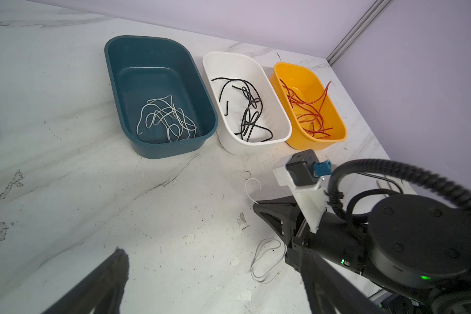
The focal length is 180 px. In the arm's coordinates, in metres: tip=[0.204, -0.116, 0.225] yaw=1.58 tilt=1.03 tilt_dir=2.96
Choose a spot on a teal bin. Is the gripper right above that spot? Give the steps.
Teal bin: pixel (153, 70)
Going straight down, the gripper lands at: (172, 269)
Gap right in the image: about -0.090 m
Gap up in the image: about 0.370 m
Image right, in the arm's axes = (cos(yaw), sin(yaw)) = (cos(1.58), sin(1.58)) = (-0.009, 1.000)
Image up, in the arm's axes = (-sin(yaw), cos(yaw)) = (-1.000, -0.009)
Move = gap right * image right + gap up * image up = -0.090 * (-0.009, 1.000) + 0.370 * (-1.000, -0.009) = (-0.369, -0.093) m
Target = tip + move = (0.204, -0.116) + (-0.369, -0.093) = (-0.165, -0.209) m
Length of the move = sqrt((-0.369)^2 + (-0.093)^2) = 0.381 m
Lined up (within 0.02 m)? 0.381 >= 0.02, so no
